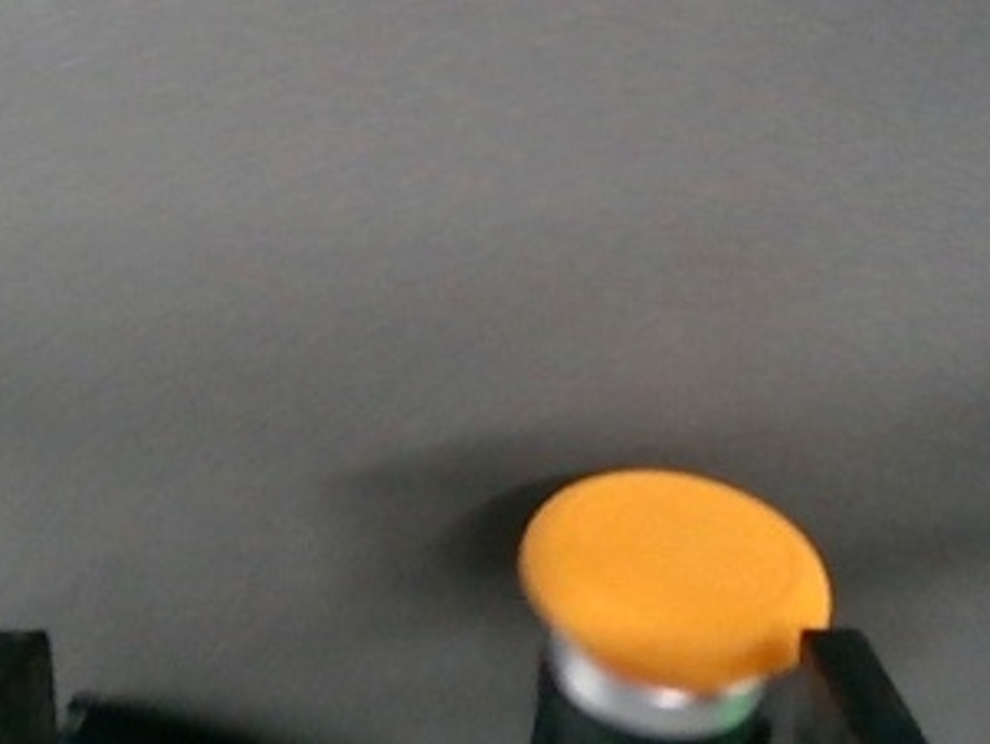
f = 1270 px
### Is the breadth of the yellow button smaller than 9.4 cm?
yes

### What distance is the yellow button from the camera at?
16.3 cm

